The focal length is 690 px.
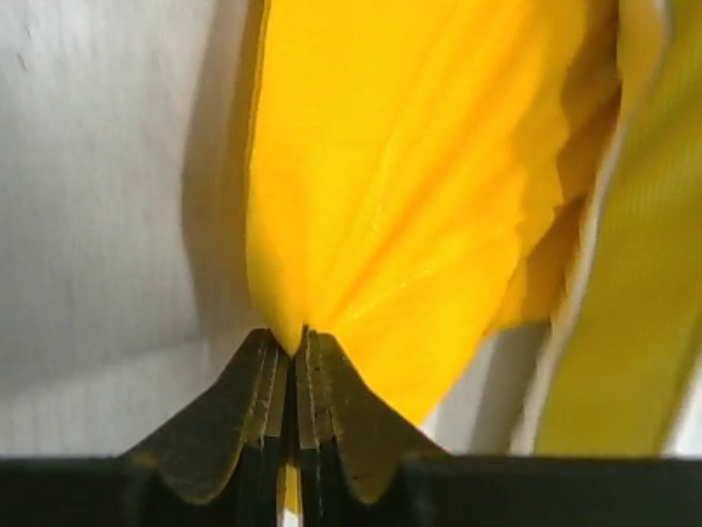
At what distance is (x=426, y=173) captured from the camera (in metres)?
0.15

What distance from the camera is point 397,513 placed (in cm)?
3.7

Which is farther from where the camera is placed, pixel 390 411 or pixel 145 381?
pixel 145 381

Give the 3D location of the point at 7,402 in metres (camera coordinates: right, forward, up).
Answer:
(-0.067, 0.129, -0.027)

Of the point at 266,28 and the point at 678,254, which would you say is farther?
the point at 678,254

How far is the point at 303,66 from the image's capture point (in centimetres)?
13.1

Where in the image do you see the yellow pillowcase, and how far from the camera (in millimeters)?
[435,96], 147 millimeters

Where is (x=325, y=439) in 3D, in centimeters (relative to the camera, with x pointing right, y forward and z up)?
(-0.3, 8.6, -2.2)

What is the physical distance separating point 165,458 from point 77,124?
0.07 metres

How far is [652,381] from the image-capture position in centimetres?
19.4

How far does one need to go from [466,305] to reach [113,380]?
0.09m

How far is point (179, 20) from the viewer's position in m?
0.12

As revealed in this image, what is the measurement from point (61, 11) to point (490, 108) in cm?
9.4

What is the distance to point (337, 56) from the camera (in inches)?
5.23

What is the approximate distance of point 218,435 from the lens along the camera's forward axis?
0.279 feet

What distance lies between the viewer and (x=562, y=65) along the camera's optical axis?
0.538ft

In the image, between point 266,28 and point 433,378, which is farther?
point 433,378
